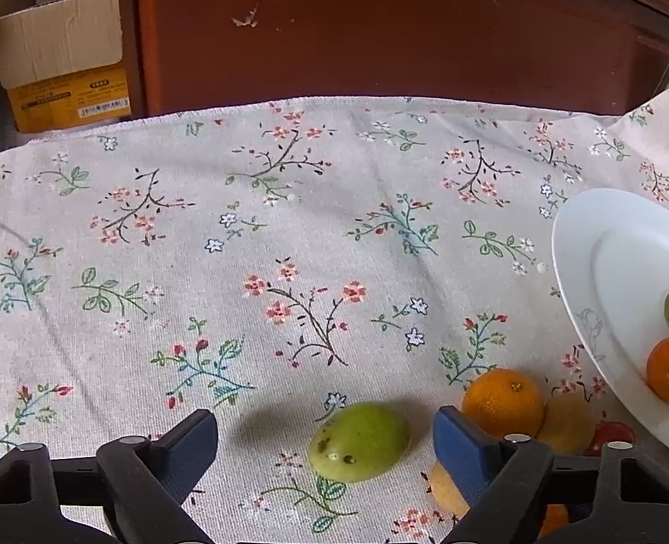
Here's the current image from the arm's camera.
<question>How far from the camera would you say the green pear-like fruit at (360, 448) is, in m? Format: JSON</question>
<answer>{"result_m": 0.151}</answer>
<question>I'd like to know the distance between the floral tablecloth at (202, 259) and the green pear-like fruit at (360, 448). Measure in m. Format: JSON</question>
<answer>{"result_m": 0.119}</answer>
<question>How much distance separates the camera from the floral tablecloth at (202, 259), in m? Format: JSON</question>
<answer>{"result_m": 0.220}</answer>
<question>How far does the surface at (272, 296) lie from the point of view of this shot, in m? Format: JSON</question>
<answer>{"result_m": 0.213}</answer>
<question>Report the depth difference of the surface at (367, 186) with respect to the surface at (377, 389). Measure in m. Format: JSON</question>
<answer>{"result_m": 0.080}</answer>
